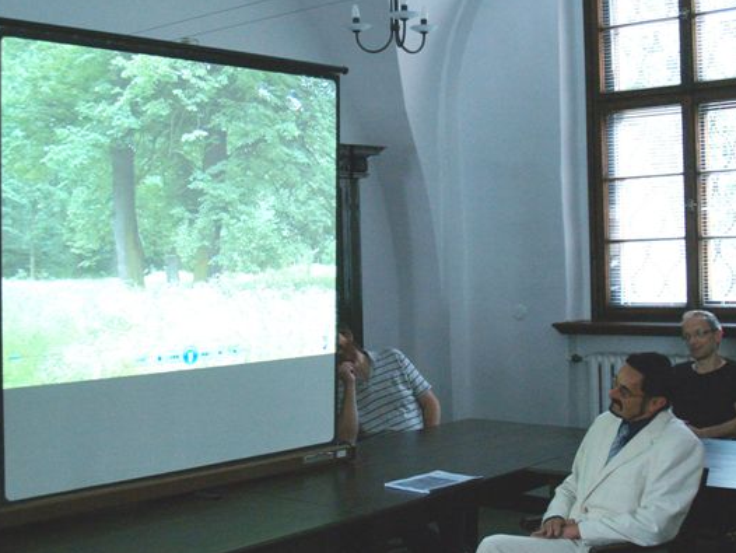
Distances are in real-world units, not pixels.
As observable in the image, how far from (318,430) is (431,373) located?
263 cm

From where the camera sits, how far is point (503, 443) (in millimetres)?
4322

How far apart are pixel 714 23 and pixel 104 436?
13.5 ft

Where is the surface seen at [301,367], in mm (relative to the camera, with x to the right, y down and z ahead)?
(-256, 350, 4084)

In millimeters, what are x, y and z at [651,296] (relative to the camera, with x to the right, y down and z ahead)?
(1641, 113, 6122)

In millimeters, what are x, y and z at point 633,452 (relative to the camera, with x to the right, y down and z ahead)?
(795, 528, 3159)

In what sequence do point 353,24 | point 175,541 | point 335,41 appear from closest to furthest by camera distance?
point 175,541 → point 353,24 → point 335,41

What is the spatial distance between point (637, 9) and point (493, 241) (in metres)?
1.60

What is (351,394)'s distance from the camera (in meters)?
4.45

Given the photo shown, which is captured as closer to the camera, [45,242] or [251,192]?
[45,242]

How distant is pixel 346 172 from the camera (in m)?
6.05

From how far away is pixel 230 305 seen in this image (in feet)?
12.5

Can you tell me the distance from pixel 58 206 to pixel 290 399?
1.18m

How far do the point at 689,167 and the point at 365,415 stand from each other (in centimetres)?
245

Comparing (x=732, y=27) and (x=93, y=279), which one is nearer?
(x=93, y=279)

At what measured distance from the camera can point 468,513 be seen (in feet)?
15.3

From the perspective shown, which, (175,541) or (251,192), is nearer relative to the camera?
(175,541)

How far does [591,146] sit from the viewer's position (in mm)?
6252

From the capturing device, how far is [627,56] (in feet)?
20.2

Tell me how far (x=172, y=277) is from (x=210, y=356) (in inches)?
12.3

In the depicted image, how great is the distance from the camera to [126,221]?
352cm

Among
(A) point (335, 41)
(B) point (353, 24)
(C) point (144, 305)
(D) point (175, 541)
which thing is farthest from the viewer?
(A) point (335, 41)

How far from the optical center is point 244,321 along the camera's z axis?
3.86m
